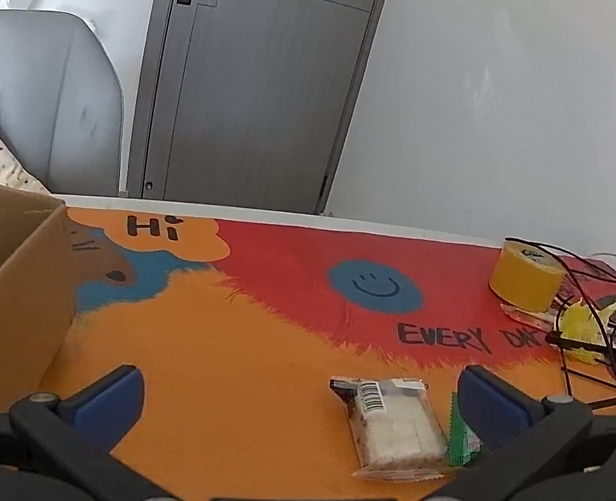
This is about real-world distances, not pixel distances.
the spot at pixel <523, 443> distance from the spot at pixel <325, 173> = 203.1 cm
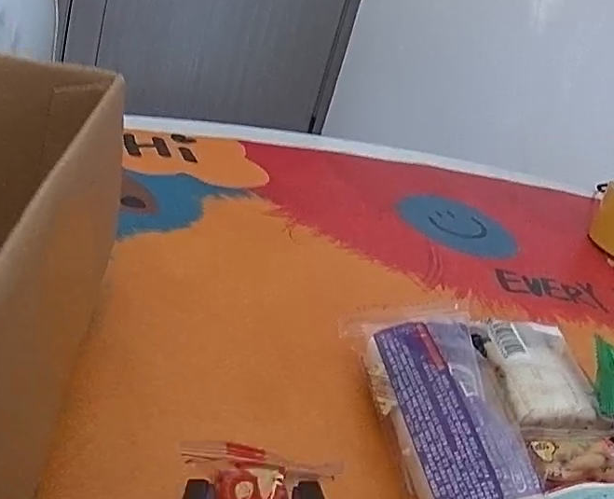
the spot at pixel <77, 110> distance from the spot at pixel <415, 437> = 18.8 cm
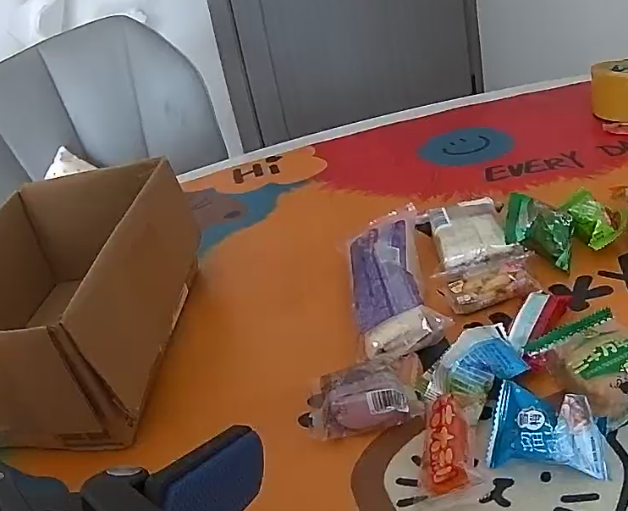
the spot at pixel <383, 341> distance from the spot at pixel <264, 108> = 181.7 cm
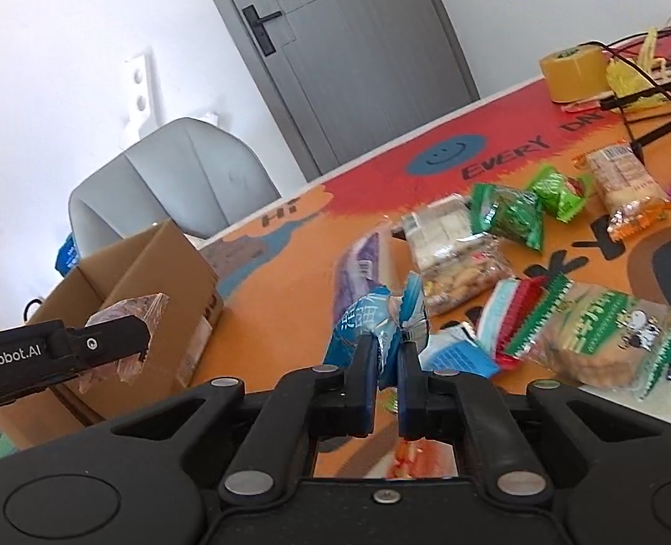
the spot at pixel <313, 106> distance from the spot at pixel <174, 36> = 67.7 cm
